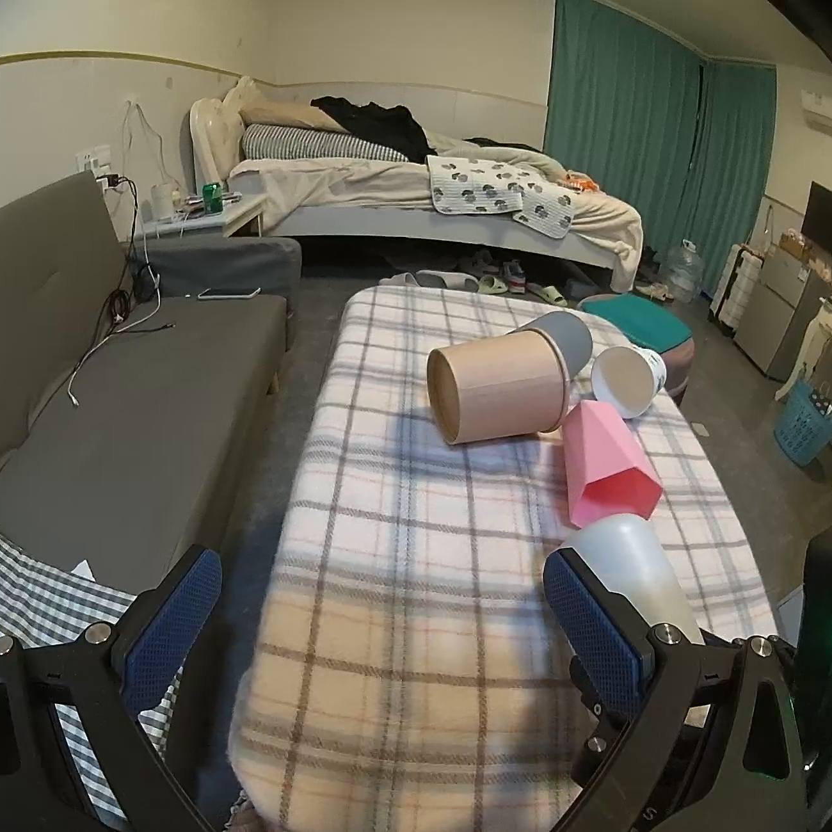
width check, the tan cup at (507, 385) vs 0.033 m: is it wider
(yes/no) Answer: yes
Depth check: which is nearer the camera, the checked cloth at (408, 692) or the tan cup at (507, 385)? Answer: checked cloth
